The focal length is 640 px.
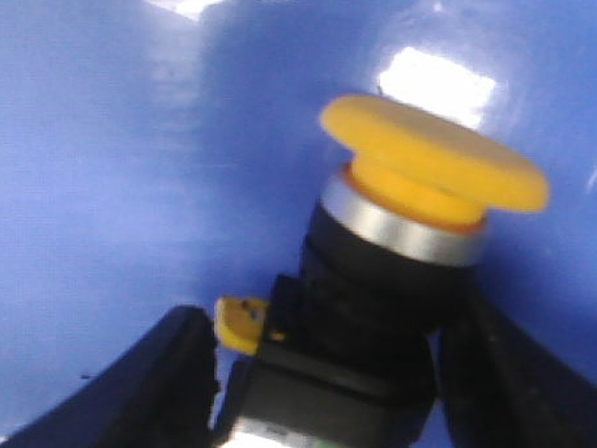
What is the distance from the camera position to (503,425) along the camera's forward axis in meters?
0.092

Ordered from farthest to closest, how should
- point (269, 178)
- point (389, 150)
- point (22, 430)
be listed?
point (269, 178), point (389, 150), point (22, 430)

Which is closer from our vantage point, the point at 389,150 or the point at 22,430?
the point at 22,430

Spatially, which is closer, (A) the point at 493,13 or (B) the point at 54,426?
(B) the point at 54,426

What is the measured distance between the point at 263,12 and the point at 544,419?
0.273ft

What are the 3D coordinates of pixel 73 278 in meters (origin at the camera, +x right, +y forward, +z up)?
(-0.045, 0.133, -0.011)

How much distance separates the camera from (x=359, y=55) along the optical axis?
0.120 metres

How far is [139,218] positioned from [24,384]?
0.145 ft

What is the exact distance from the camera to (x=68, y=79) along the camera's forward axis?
122 millimetres

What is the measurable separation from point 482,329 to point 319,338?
0.027 metres

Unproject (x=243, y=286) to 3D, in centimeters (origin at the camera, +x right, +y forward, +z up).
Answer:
(-1.1, 13.2, -1.3)

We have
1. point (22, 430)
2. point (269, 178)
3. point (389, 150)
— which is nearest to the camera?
point (22, 430)

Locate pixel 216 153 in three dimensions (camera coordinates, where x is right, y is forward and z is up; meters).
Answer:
(-0.016, 0.125, 0.014)

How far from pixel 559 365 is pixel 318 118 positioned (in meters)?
0.061

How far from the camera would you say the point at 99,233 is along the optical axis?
130 mm

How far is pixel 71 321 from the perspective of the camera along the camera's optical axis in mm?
135

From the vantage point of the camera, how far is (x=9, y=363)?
0.138 m

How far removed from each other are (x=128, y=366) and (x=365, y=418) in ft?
0.126

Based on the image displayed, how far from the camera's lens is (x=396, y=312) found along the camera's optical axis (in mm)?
105

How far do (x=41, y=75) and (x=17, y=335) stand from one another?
0.053 metres

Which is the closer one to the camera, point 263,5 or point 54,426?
point 54,426

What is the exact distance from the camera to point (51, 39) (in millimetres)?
121

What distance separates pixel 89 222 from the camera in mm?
129
